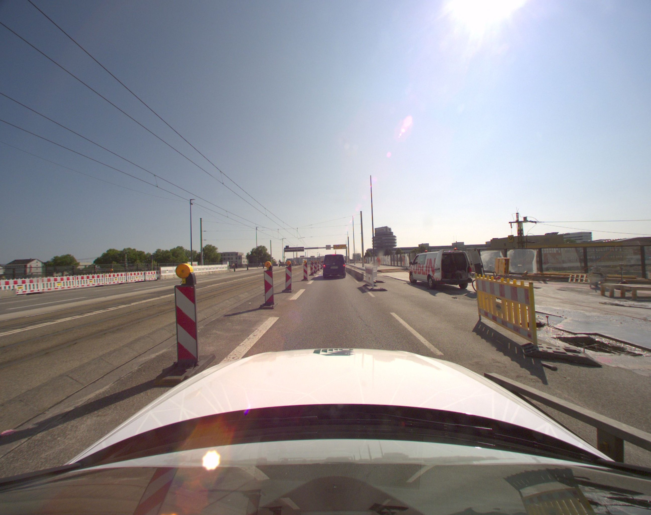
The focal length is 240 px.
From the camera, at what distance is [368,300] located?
9054 millimetres

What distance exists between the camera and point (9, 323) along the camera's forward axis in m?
6.39

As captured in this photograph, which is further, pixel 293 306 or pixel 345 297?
pixel 345 297

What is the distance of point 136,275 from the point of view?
24.5m

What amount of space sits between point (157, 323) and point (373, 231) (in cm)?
2809

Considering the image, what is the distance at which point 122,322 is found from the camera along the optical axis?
5.84 m

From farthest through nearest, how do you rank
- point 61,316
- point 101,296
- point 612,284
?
point 101,296
point 612,284
point 61,316

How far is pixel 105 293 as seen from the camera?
579 inches

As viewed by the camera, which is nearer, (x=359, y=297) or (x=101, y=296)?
(x=359, y=297)

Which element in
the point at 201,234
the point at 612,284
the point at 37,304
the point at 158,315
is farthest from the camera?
the point at 201,234

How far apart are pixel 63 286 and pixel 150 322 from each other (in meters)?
19.9

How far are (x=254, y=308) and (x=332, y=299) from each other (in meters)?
2.91

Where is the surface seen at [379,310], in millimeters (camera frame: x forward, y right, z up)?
(7188, 1471, -1583)

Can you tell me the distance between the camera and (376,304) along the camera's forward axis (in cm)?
791

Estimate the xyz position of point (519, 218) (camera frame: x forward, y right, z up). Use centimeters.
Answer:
(2719, 2110, 414)

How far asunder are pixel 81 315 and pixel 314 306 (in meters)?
6.61

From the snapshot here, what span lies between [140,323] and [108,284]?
71.9 ft

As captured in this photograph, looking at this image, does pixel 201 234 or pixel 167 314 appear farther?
pixel 201 234

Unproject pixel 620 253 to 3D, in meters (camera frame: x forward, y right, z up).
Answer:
(13.05, 15.57, 0.12)

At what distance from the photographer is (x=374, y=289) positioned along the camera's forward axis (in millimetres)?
11539

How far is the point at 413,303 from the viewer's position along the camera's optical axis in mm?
8329

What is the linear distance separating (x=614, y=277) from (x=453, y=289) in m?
8.77

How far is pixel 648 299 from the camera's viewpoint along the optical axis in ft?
31.3
